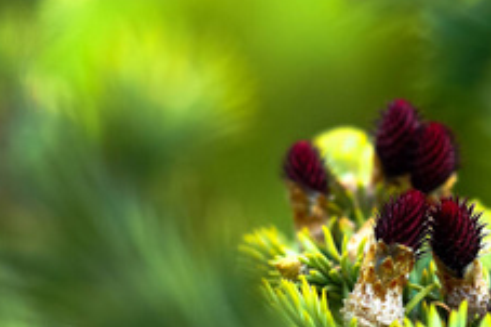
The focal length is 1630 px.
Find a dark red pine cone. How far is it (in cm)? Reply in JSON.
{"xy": [455, 234], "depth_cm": 30.2}
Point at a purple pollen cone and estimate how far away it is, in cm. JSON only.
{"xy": [396, 137], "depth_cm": 33.2}
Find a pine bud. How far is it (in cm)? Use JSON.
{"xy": [388, 265], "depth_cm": 30.3}
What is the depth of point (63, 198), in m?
0.206
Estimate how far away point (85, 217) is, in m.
0.207
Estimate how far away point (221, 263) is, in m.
0.215
